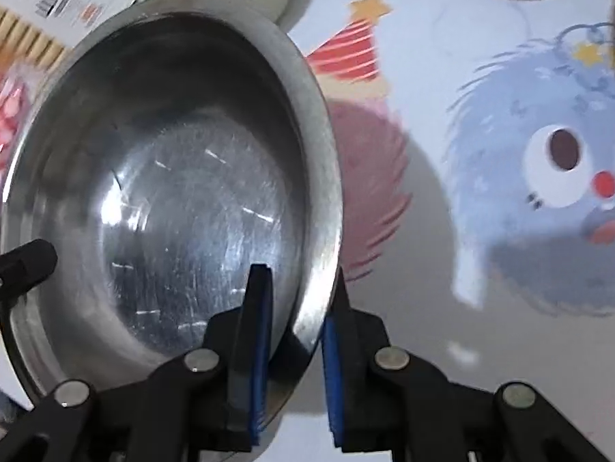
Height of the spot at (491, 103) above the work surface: 0 mm.
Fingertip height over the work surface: 103 mm.
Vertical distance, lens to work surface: 224 mm.
